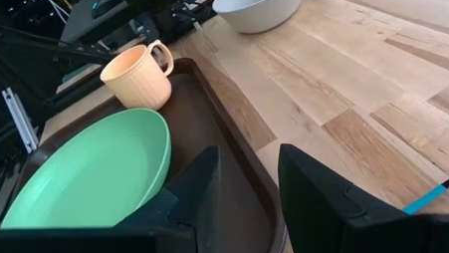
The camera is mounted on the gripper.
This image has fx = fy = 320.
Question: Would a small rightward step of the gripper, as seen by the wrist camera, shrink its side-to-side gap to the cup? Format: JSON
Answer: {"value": "no"}

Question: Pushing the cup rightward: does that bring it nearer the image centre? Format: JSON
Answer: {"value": "yes"}

